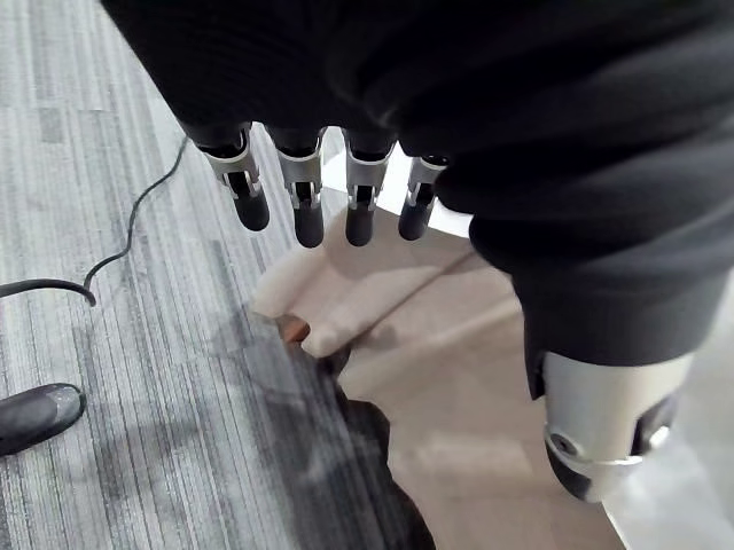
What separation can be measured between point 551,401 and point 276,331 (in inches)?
23.60

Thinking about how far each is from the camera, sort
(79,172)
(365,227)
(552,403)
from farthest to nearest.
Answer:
(79,172) > (365,227) > (552,403)

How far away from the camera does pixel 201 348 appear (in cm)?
56.6

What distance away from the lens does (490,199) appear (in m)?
0.055

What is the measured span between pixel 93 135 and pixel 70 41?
0.215m

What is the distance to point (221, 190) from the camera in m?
0.668

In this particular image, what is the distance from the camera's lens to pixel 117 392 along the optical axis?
1.634 ft

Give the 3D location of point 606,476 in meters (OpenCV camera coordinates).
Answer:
(0.050, 0.041, 0.074)

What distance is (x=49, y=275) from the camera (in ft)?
1.676

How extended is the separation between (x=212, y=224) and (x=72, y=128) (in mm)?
269

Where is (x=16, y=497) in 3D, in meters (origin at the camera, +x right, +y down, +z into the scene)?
(-0.440, 0.259, 0.414)

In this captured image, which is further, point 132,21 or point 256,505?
point 256,505

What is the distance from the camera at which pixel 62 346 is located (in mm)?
490

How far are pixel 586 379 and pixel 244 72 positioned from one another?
84 millimetres

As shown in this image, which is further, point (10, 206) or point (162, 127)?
point (162, 127)

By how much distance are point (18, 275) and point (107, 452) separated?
11.27 inches

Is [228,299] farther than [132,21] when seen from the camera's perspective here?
Yes

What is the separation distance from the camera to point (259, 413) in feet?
1.868

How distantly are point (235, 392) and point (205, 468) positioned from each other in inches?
4.39

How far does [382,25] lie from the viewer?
1.78 inches

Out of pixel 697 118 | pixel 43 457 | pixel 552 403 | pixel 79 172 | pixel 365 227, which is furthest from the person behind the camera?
pixel 79 172

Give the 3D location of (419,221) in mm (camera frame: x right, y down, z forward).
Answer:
(21, -31, 165)

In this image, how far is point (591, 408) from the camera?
0.213 ft
